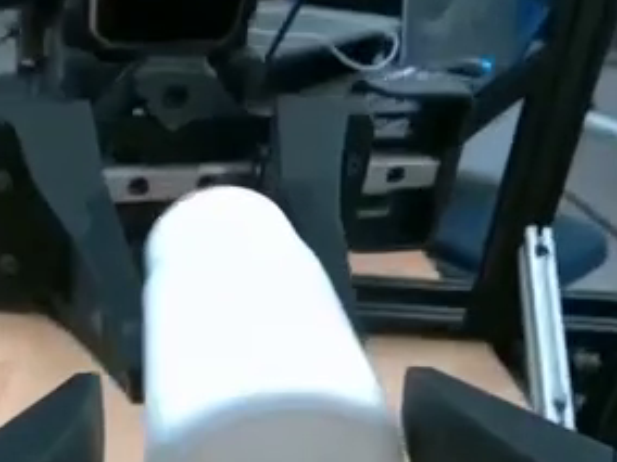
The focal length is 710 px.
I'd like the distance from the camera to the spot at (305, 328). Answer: Its depth is about 11.8 cm.
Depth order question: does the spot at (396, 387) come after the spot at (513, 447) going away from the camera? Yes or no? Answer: Yes.
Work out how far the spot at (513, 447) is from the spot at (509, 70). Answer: Looks like 48.9 cm.
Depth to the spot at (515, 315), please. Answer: Close to 59.9 cm.
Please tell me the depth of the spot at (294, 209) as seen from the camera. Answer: Close to 17.6 cm.
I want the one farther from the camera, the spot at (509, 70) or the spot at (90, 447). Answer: It would be the spot at (509, 70).
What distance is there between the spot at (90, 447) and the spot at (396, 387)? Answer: The distance is about 46.2 cm.
